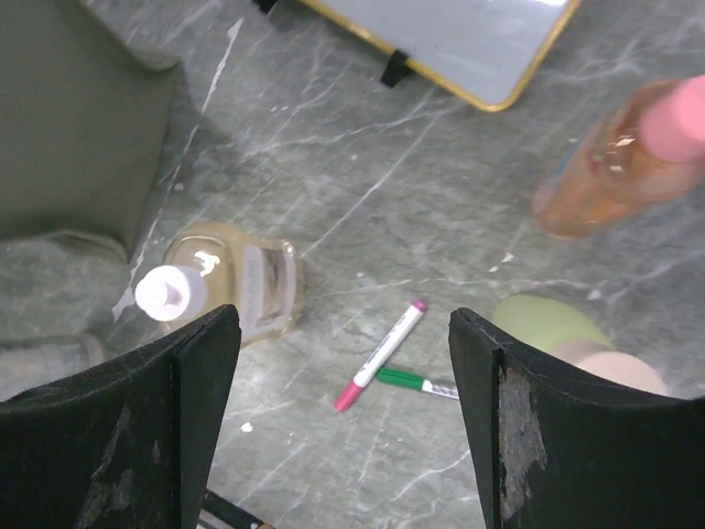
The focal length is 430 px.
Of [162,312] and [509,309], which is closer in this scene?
[162,312]

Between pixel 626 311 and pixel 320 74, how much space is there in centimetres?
34.5

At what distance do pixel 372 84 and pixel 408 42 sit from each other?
0.051 metres

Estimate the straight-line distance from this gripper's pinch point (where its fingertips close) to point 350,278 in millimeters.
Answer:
249

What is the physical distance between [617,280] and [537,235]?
0.248 ft

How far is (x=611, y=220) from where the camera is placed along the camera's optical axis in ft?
0.847

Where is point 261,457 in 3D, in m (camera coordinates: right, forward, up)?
(-0.094, 0.407, -0.186)

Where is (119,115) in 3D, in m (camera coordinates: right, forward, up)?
(-0.207, 0.368, 0.125)

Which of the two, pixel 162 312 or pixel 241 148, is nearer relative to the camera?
pixel 162 312

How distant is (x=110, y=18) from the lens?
0.449m

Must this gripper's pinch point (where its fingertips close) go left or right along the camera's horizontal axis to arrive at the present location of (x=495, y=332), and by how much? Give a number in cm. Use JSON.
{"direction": "right", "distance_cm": 3.9}

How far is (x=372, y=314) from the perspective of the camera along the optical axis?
0.394 metres

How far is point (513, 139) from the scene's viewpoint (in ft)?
1.245

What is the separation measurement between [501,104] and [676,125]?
0.192 metres

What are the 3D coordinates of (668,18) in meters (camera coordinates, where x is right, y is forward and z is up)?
(0.260, 0.362, 0.205)

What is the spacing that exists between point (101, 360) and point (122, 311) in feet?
0.171

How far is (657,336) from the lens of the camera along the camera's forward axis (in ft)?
1.169

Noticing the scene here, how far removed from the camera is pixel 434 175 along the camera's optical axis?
39.0 centimetres

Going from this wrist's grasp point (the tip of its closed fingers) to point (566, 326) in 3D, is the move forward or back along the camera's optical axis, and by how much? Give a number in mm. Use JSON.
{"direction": "forward", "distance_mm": 98}

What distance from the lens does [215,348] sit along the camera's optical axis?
4.68 inches

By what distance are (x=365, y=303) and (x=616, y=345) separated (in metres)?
0.216

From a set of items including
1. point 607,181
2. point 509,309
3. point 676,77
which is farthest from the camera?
point 676,77

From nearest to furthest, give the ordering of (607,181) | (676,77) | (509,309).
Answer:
(607,181) < (509,309) < (676,77)

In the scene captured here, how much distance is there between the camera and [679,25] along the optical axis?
36.1cm

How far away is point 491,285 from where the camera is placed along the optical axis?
379 mm

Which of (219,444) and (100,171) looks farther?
(219,444)

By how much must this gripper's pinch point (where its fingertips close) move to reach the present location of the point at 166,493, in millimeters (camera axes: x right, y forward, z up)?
(-37, -62, -31)
